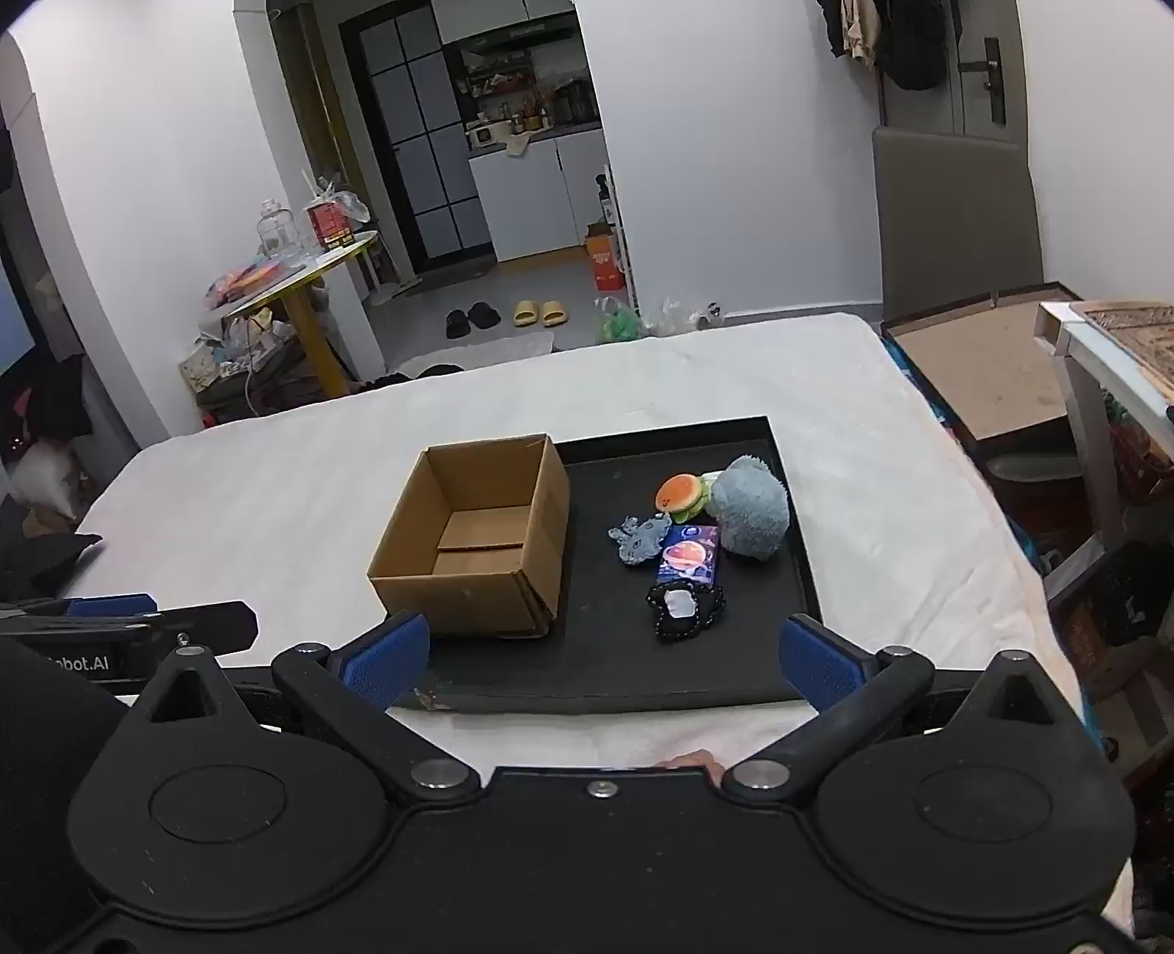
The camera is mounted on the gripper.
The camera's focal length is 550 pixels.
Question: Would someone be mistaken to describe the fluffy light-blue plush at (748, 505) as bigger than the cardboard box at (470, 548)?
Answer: yes

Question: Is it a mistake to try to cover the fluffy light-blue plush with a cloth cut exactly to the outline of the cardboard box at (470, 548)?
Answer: no

